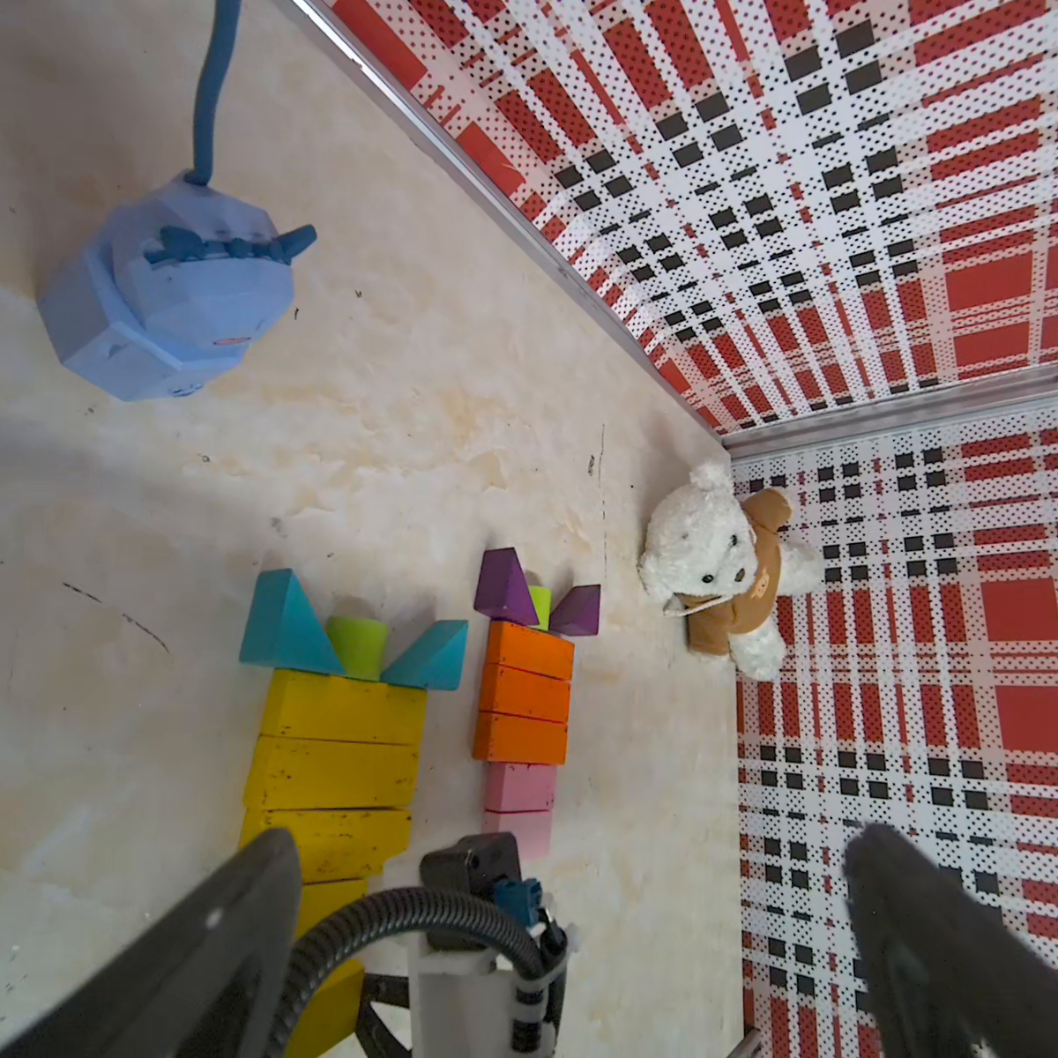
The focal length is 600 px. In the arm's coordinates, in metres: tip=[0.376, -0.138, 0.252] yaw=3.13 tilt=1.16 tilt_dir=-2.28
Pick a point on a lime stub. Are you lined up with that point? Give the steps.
Lime stub: at (358, 645)
Spot straight below the gripper: (47, 787)
Error right in the picture: about 0.118 m
Error up in the picture: about 0.060 m
Picture right, in the arm's axes = (cos(yaw), sin(yaw)) = (cos(3.13), sin(3.13)) = (-1.000, 0.012)
Picture up, in the arm's axes = (-sin(yaw), cos(yaw)) = (-0.012, -1.000)
Move = error right * picture right + error up * picture up = 0.118 * (-1.000, 0.012) + 0.060 * (-0.012, -1.000) = (-0.119, -0.059) m
Goal = tip + move = (0.376, -0.138) + (-0.119, -0.059) = (0.257, -0.197) m
Distance to move = sqrt((-0.119)^2 + (-0.059)^2) = 0.133 m
Lined up (within 0.02 m)? 0.133 >= 0.02, so no
